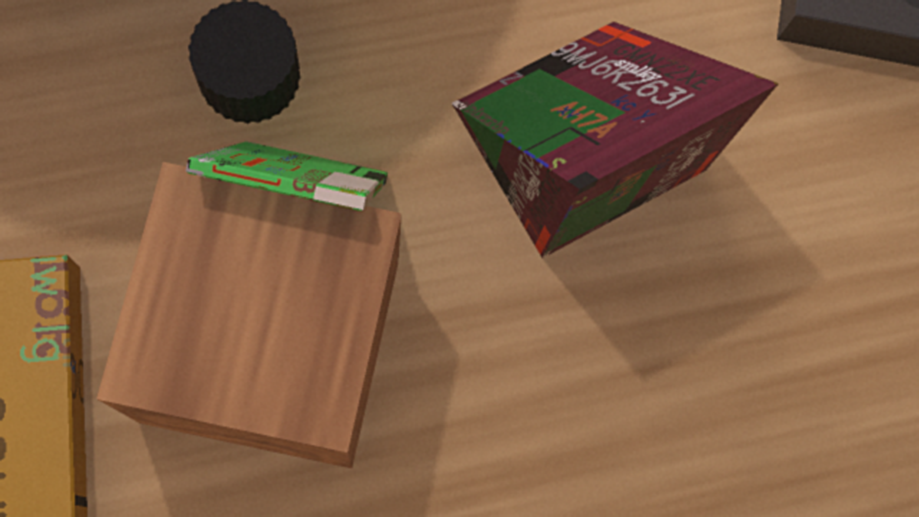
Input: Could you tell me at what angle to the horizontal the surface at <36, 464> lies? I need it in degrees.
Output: 0
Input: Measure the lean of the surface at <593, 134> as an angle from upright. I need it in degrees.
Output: 38
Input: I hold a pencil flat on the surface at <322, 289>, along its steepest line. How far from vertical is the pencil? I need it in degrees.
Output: 90
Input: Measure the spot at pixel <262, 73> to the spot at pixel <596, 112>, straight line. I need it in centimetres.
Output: 9.6
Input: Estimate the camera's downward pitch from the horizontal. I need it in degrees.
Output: 76
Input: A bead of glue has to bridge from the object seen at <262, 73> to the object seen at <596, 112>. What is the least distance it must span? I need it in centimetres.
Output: 4.6
